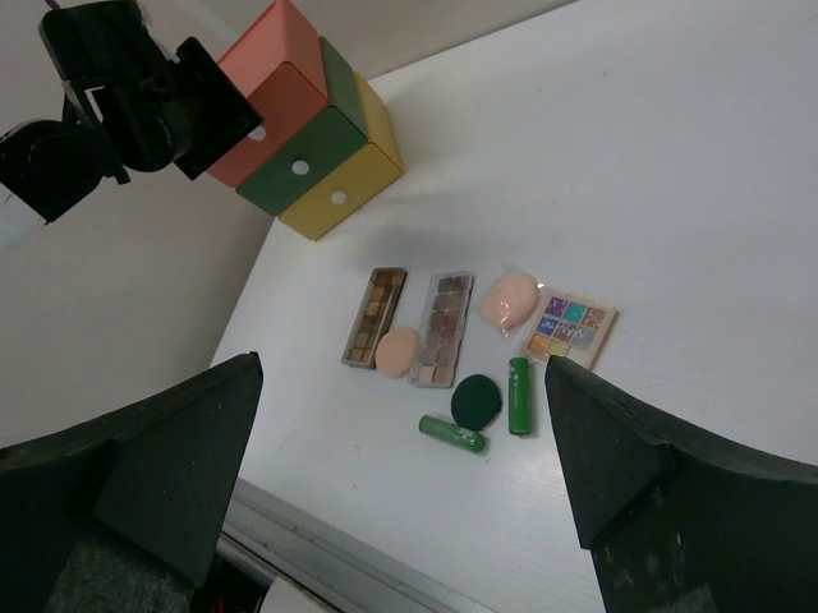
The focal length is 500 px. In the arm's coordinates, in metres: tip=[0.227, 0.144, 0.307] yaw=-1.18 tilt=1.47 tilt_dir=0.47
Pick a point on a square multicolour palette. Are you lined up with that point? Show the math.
Square multicolour palette: pixel (571, 326)
Where the gripper would land if lowered straight down: (672, 512)
Offset right in the image ≈ -0.043 m
Offset up in the image ≈ 0.159 m
Image right, in the arm's axes = (cos(yaw), sin(yaw)) = (cos(-1.18), sin(-1.18)) = (0.381, -0.925)
Image up, in the arm's axes = (-sin(yaw), cos(yaw)) = (0.925, 0.381)
Move = offset right · image right + offset up · image up = -0.043 · (0.381, -0.925) + 0.159 · (0.925, 0.381) = (0.131, 0.100) m
Target = tip + move = (0.227, 0.144) + (0.131, 0.100) = (0.358, 0.244) m
Distance to move = √(0.131² + 0.100²) = 0.165 m
Lined up (within 0.02 m)? 0.165 ≥ 0.02, so no
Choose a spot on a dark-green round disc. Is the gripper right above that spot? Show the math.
Dark-green round disc: pixel (476, 401)
Where the gripper would land if lowered straight down: (672, 512)
Offset right in the image ≈ -0.144 m
Offset up in the image ≈ 0.112 m
Image right, in the arm's axes = (cos(yaw), sin(yaw)) = (cos(-1.18), sin(-1.18)) = (0.381, -0.925)
Image up, in the arm's axes = (-sin(yaw), cos(yaw)) = (0.925, 0.381)
Move = offset right · image right + offset up · image up = -0.144 · (0.381, -0.925) + 0.112 · (0.925, 0.381) = (0.049, 0.176) m
Target = tip + move = (0.227, 0.144) + (0.049, 0.176) = (0.276, 0.320) m
Distance to move = √(0.049² + 0.176²) = 0.183 m
Lined up (within 0.02 m)? 0.183 ≥ 0.02, so no
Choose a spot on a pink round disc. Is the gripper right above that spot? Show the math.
Pink round disc: pixel (509, 300)
Where the gripper would land if lowered straight down: (672, 512)
Offset right in the image ≈ -0.097 m
Offset up in the image ≈ 0.203 m
Image right, in the arm's axes = (cos(yaw), sin(yaw)) = (cos(-1.18), sin(-1.18)) = (0.381, -0.925)
Image up, in the arm's axes = (-sin(yaw), cos(yaw)) = (0.925, 0.381)
Move = offset right · image right + offset up · image up = -0.097 · (0.381, -0.925) + 0.203 · (0.925, 0.381) = (0.151, 0.167) m
Target = tip + move = (0.227, 0.144) + (0.151, 0.167) = (0.378, 0.311) m
Distance to move = √(0.151² + 0.167²) = 0.225 m
Lined up (within 0.02 m)? 0.225 ≥ 0.02, so no
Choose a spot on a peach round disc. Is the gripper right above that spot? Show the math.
Peach round disc: pixel (398, 348)
Where the gripper would land if lowered straight down: (672, 512)
Offset right in the image ≈ -0.237 m
Offset up in the image ≈ 0.196 m
Image right, in the arm's axes = (cos(yaw), sin(yaw)) = (cos(-1.18), sin(-1.18)) = (0.381, -0.925)
Image up, in the arm's axes = (-sin(yaw), cos(yaw)) = (0.925, 0.381)
Move = offset right · image right + offset up · image up = -0.237 · (0.381, -0.925) + 0.196 · (0.925, 0.381) = (0.091, 0.294) m
Target = tip + move = (0.227, 0.144) + (0.091, 0.294) = (0.318, 0.438) m
Distance to move = √(0.091² + 0.294²) = 0.308 m
Lined up (within 0.02 m)? 0.308 ≥ 0.02, so no
